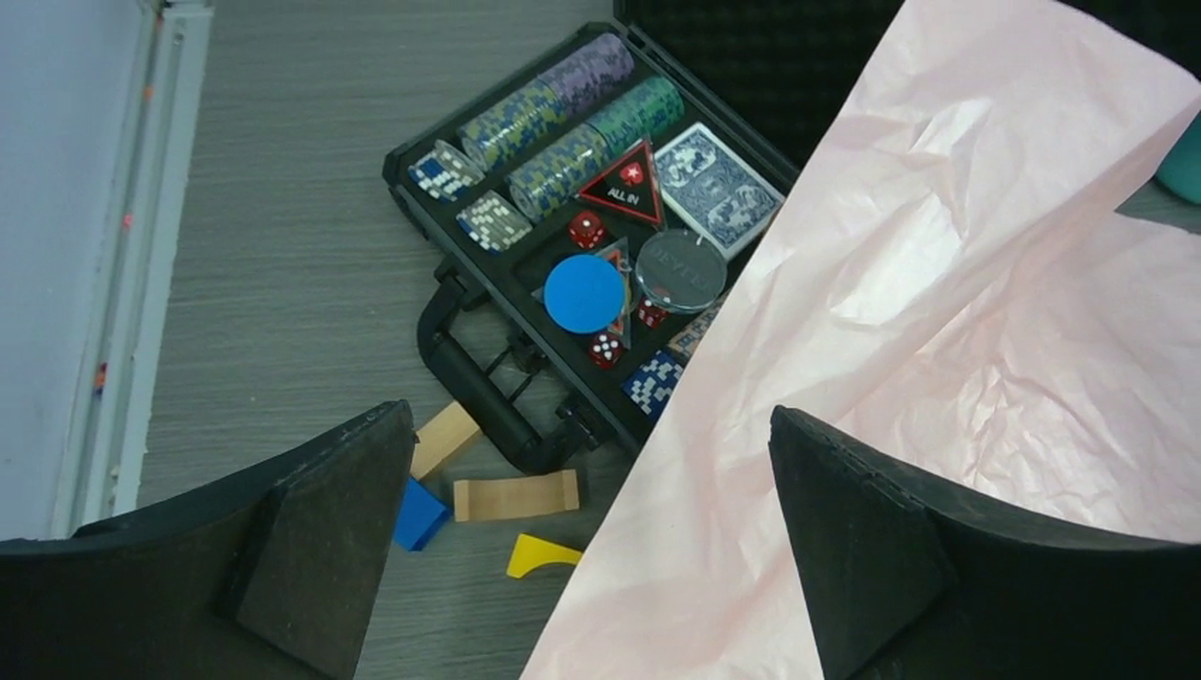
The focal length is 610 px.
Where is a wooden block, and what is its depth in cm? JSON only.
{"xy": [527, 496], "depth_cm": 38.5}
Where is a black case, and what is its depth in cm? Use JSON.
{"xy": [773, 55], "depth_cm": 43.8}
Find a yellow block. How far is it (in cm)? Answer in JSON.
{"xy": [536, 553], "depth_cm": 36.1}
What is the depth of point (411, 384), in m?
0.416
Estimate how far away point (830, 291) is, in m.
0.306
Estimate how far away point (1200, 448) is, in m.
0.428
